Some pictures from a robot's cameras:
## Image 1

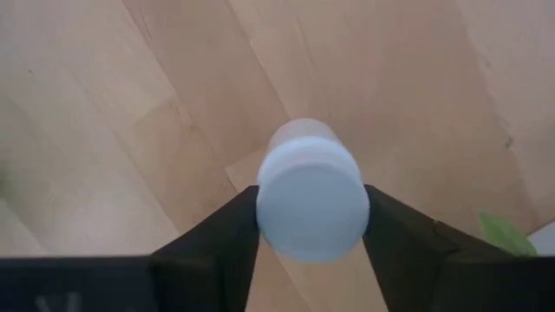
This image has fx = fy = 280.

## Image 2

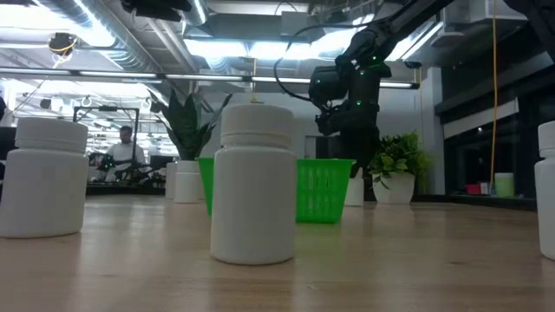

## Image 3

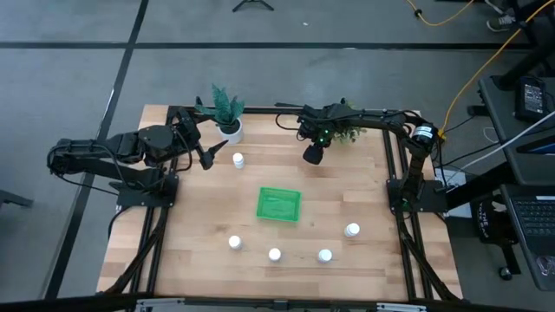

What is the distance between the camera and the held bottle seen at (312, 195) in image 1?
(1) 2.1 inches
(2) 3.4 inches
2
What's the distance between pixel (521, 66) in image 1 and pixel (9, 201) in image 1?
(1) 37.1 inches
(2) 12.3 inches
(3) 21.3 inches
2
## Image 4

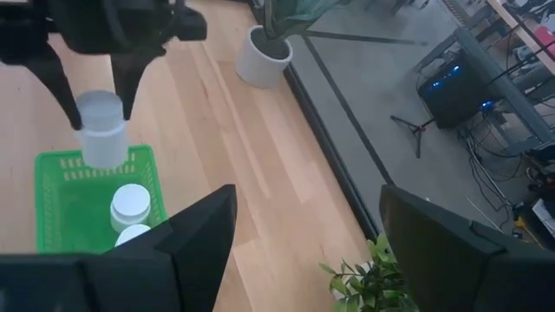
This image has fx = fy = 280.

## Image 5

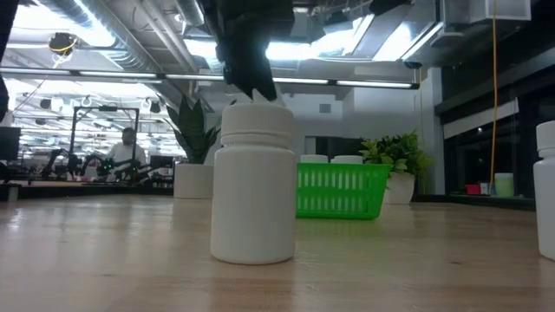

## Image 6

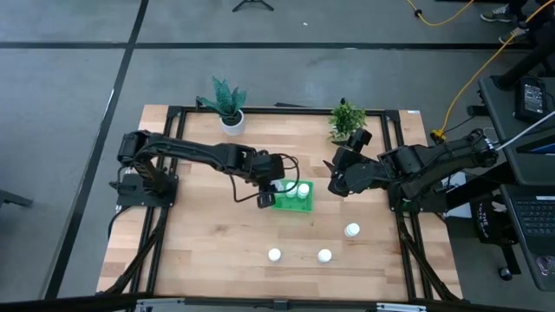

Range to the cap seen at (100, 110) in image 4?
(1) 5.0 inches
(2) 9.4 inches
2
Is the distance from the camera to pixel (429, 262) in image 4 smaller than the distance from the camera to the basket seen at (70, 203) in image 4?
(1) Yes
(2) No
1
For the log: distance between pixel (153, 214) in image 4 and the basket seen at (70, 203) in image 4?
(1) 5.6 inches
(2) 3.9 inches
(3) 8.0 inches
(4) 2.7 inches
2
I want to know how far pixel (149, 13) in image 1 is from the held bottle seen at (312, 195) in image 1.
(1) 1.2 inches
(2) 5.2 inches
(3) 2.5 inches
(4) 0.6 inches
2
